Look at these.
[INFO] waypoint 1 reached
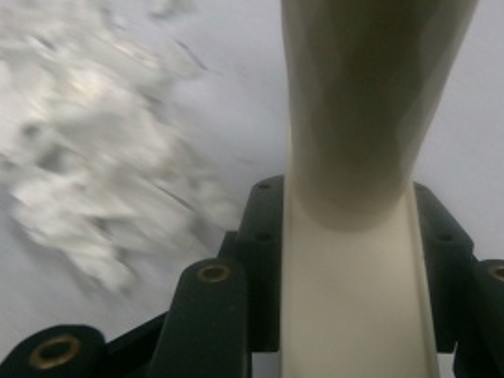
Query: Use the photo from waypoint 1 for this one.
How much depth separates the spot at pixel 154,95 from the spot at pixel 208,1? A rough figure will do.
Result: 33 millimeters
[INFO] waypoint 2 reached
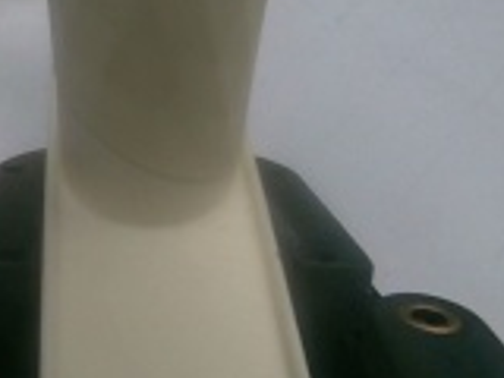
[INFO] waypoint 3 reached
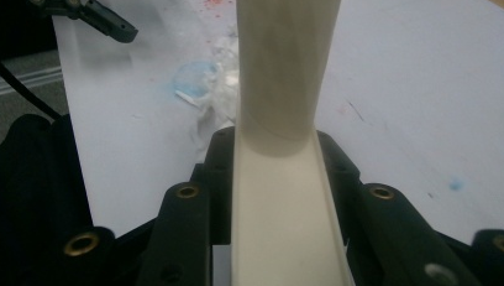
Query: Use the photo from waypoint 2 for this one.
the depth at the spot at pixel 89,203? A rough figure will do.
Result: 85 millimeters
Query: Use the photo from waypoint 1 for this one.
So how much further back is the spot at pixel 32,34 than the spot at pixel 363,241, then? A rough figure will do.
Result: 116 millimeters
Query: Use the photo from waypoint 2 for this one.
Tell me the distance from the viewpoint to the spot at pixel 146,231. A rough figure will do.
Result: 85 millimeters
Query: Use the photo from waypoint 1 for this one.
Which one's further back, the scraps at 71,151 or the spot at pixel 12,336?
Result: the scraps at 71,151
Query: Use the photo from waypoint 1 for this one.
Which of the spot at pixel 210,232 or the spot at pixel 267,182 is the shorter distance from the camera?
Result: the spot at pixel 267,182
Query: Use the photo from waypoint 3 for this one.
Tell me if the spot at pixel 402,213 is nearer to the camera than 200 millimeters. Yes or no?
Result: yes
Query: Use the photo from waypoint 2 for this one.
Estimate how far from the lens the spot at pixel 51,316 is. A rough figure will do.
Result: 75 millimeters
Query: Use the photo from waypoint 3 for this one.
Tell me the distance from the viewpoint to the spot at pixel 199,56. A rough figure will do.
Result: 249 millimeters
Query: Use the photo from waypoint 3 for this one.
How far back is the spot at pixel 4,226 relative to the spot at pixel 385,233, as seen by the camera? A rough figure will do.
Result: 153 millimeters
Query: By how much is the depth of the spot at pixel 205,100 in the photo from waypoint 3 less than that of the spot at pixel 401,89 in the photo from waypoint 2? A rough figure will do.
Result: 50 millimeters
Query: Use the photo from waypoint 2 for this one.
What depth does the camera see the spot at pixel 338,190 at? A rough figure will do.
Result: 223 millimeters
